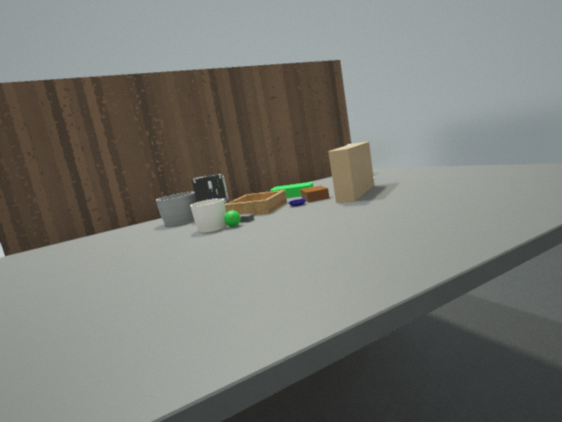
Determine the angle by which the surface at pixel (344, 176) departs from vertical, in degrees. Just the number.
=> 0
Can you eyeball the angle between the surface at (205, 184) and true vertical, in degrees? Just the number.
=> 0
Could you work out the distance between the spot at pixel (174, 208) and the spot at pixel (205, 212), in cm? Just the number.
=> 21.6
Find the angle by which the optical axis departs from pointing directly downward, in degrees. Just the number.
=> 79
